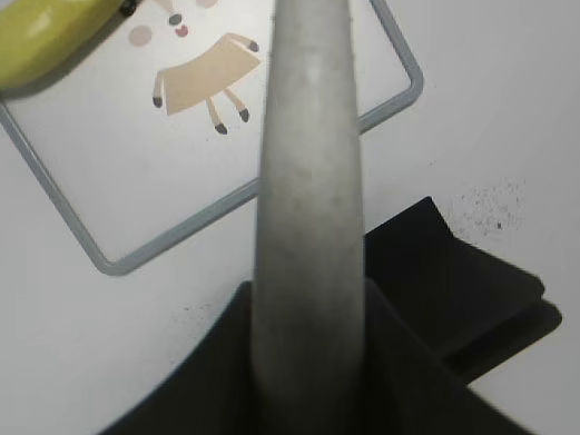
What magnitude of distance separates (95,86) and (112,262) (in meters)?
0.101

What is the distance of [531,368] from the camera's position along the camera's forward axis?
13.38 inches

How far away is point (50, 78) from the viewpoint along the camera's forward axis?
0.312 metres

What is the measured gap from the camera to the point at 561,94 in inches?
12.42

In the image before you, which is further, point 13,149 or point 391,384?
point 13,149

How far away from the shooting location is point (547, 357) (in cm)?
33.9

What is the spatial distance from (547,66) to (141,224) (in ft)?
0.832

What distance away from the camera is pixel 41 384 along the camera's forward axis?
34.4 centimetres

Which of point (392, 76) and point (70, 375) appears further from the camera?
point (70, 375)

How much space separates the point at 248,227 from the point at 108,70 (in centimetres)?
11.8

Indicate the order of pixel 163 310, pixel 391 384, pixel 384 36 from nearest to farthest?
pixel 391 384 → pixel 384 36 → pixel 163 310

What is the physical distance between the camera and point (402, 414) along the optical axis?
7.0cm

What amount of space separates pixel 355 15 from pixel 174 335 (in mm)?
217

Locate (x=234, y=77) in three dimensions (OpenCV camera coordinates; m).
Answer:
(-0.031, -0.080, 0.311)

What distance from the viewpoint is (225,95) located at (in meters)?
0.312

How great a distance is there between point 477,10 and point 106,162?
22.9 centimetres

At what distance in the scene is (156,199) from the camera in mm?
321

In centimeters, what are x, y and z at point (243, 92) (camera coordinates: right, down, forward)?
(-2.7, -7.1, 31.2)

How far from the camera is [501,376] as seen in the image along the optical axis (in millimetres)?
341

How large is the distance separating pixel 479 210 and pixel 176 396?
283 millimetres

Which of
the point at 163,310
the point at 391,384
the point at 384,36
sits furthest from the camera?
the point at 163,310

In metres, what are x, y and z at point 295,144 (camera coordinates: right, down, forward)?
(0.001, -0.009, 0.070)
